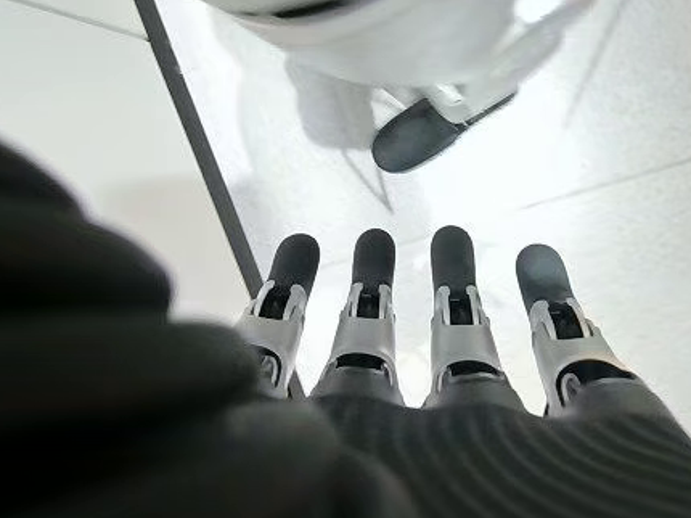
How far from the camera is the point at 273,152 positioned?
0.572m

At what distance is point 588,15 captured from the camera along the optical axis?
18.79 inches

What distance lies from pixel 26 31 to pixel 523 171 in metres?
0.462

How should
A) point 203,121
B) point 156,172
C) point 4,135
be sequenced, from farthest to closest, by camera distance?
point 203,121 → point 156,172 → point 4,135

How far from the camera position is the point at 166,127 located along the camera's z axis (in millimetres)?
477

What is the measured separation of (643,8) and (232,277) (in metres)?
0.500

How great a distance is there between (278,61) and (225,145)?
0.376ft

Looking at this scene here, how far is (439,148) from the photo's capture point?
522 mm

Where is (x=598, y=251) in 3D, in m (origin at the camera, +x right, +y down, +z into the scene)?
(0.287, -0.007, 0.533)

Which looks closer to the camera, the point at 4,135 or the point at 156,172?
the point at 4,135

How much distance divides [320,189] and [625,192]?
1.121 ft

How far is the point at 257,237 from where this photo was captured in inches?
23.66

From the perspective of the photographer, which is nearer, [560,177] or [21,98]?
[21,98]

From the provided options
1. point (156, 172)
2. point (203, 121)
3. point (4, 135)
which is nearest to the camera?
point (4, 135)

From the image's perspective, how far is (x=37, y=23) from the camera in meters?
0.356

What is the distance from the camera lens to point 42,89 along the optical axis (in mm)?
343

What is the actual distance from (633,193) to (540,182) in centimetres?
9.9

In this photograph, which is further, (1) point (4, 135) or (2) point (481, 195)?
(2) point (481, 195)

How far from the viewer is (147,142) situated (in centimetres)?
44.1

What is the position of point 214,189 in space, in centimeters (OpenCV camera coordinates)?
(-14.4, -7.6, 53.9)

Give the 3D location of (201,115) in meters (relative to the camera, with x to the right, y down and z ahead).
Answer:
(-0.167, -0.167, 0.572)

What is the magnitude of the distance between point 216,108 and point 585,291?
0.479 meters

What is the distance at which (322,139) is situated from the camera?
0.559m
